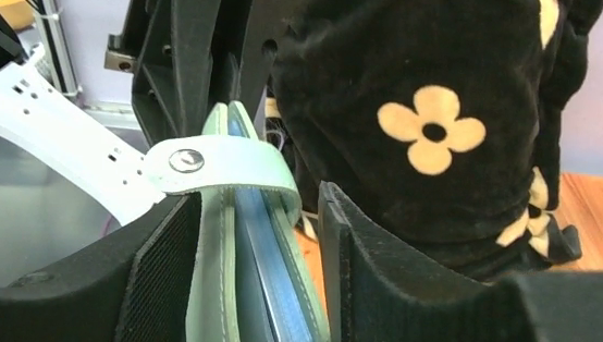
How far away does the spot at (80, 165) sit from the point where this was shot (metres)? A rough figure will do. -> Around 0.43 metres
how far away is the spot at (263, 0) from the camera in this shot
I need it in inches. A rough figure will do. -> Around 8 inches
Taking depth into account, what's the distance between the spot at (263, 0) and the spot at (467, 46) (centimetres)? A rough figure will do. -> Around 29 centimetres
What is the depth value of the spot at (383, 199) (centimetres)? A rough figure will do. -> Around 55 centimetres
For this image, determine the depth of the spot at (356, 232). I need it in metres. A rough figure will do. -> Around 0.10 metres
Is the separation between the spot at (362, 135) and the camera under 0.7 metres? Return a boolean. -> True
